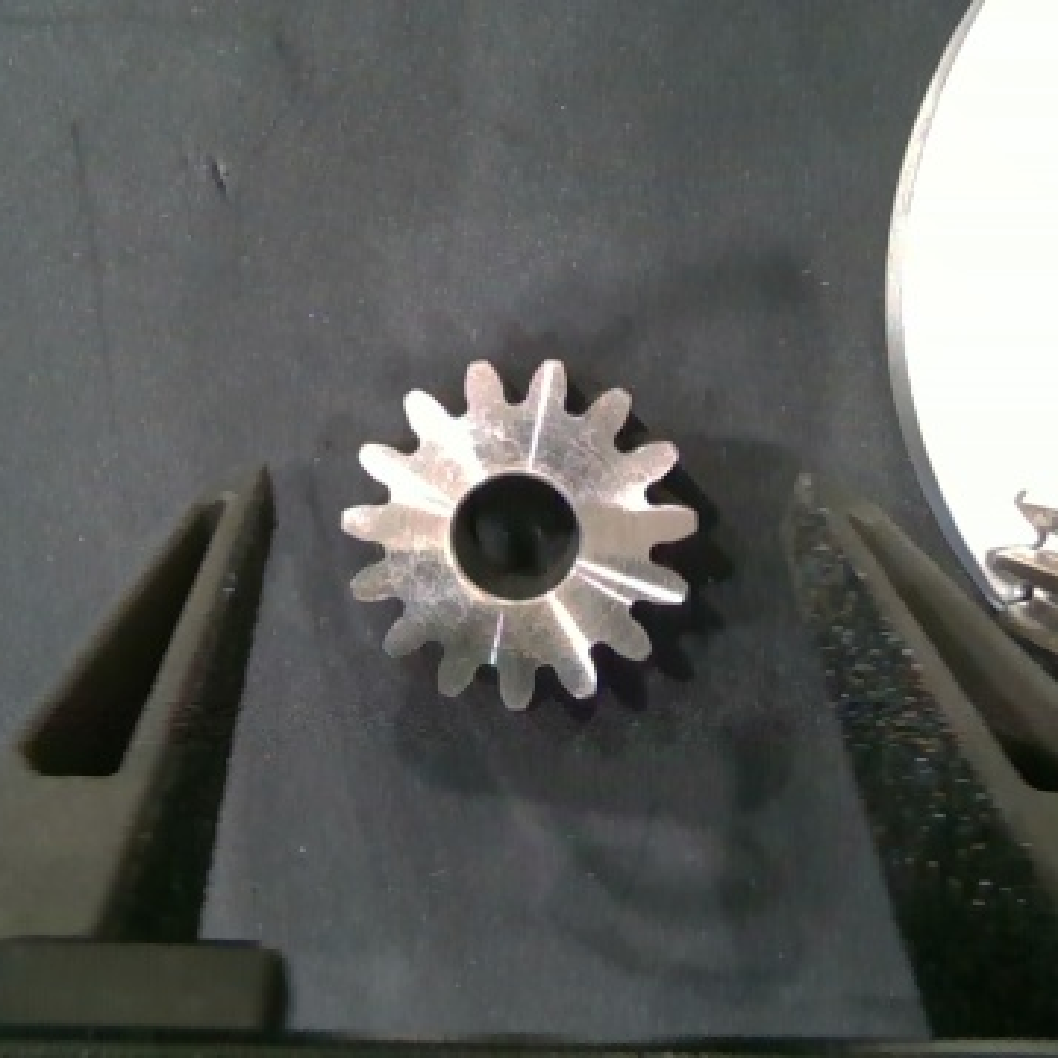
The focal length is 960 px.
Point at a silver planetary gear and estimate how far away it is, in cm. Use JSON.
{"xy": [518, 527], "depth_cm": 12.8}
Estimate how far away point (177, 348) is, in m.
0.136
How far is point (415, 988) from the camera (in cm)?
14.8
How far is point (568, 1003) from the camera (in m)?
0.146
